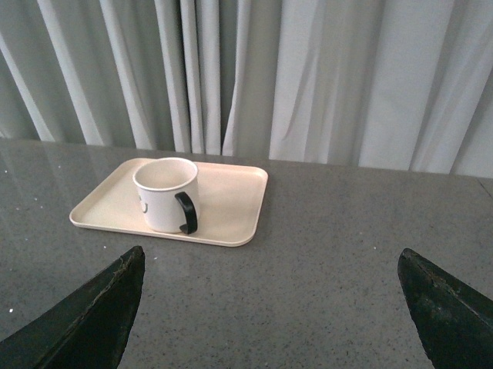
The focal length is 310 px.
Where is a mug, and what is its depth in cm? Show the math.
Position in the image: (177, 177)
Opposite edges: (164, 158), (169, 232)
Size in the image = √((169 - 164)² + (232 - 158)²) = 74 px
Real size ≈ 11.8 cm
Distance = focal length × real size / size in the image = 310 × 11.8 / 74 = 49.4 cm
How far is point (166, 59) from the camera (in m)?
0.592
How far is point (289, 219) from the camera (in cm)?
49.9
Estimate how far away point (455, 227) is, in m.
0.480
